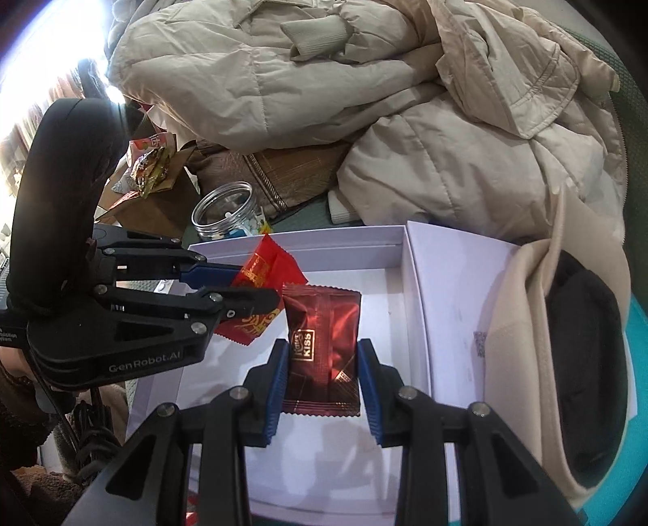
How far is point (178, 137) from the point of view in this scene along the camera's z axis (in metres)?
0.370

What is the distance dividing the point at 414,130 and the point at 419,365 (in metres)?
0.222

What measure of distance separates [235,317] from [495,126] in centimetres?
29.4

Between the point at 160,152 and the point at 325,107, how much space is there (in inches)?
8.81

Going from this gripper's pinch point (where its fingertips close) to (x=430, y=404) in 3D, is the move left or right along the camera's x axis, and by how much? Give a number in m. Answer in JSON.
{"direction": "right", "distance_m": 0.035}

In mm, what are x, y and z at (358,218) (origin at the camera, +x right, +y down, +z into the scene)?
(44, -74, 292)

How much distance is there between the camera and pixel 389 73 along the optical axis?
0.187m

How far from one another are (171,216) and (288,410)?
352 millimetres

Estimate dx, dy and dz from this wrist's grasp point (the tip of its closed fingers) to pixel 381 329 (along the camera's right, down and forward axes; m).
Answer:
(0.051, 0.007, 0.080)

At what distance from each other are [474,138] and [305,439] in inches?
12.23

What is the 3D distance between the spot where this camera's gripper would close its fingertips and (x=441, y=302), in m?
0.086

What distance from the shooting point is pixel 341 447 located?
0.513 ft

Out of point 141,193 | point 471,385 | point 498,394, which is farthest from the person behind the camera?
point 141,193

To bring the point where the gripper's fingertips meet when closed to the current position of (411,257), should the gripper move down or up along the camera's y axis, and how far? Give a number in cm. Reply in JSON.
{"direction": "up", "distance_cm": 5.3}

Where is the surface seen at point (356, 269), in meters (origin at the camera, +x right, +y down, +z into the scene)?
(0.035, -0.010, 0.252)

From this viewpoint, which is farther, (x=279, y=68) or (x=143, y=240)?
(x=279, y=68)

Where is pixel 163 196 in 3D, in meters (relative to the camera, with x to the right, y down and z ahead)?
(-0.241, -0.128, 0.308)

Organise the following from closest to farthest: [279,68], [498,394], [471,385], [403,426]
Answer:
[403,426] → [498,394] → [471,385] → [279,68]

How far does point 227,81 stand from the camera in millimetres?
184

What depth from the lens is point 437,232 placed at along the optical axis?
0.648 ft

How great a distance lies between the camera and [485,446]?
0.154ft

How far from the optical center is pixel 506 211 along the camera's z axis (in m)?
0.197

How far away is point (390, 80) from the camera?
7.54 inches

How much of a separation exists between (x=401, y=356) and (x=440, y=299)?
0.063 metres

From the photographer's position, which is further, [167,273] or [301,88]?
[301,88]

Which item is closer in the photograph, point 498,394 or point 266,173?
point 498,394

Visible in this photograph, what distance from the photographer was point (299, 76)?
18.7 centimetres
